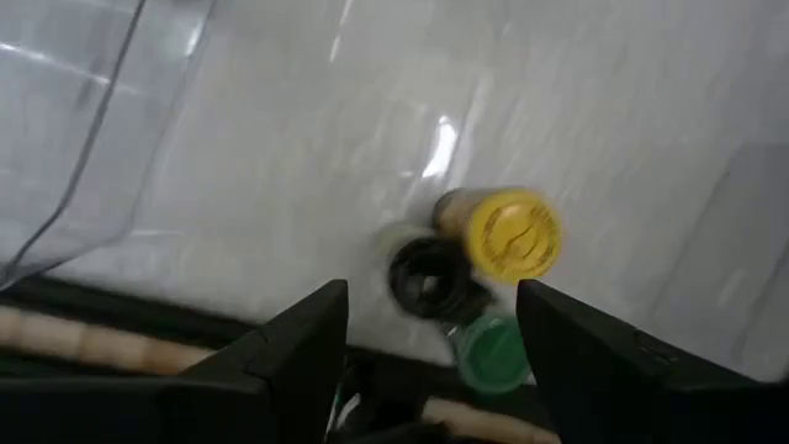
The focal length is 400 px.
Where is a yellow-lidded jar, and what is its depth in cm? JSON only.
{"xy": [502, 220], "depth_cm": 20.4}
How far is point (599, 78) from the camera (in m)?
0.315
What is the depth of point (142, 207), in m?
0.283
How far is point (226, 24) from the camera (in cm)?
27.8
